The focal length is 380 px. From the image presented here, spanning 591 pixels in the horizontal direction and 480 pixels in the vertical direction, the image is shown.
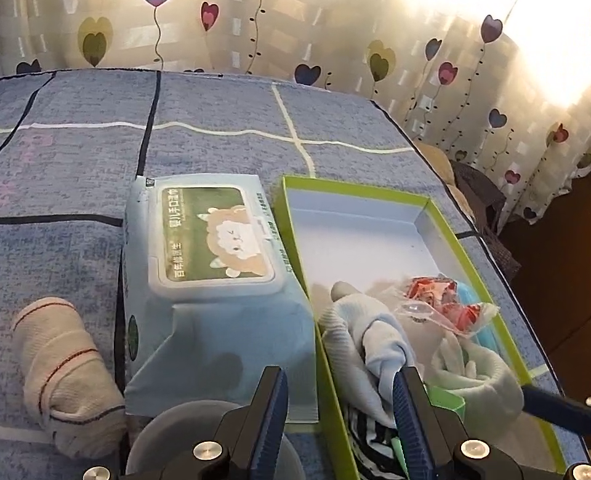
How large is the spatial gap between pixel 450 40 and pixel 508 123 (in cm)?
29.0

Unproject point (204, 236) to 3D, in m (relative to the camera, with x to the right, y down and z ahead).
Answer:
(-0.046, -0.002, 0.186)

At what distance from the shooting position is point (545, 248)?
875 millimetres

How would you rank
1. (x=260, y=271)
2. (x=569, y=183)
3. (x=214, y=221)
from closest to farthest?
(x=260, y=271) → (x=214, y=221) → (x=569, y=183)

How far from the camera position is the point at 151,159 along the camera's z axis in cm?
33.1

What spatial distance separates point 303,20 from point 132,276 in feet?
1.665

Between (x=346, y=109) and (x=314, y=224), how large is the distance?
0.276 metres

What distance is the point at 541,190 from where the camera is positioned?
81.1 centimetres

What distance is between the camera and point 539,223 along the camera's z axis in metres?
0.892

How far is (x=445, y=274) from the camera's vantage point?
320 millimetres

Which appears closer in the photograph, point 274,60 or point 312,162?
point 312,162

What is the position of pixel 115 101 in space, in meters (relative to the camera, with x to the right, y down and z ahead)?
(-0.214, -0.166, 0.391)

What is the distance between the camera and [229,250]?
0.182m

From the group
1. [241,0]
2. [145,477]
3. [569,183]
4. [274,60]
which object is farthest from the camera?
[569,183]

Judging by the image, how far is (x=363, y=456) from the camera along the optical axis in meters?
0.169

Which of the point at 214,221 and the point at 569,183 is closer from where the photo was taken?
the point at 214,221

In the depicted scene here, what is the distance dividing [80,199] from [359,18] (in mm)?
514

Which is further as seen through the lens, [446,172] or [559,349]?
[559,349]

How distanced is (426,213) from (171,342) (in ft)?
0.919

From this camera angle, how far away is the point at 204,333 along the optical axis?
155mm

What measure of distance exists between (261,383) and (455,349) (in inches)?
5.56

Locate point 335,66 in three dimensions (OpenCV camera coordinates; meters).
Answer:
(0.062, -0.304, 0.611)

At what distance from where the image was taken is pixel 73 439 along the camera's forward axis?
0.130m
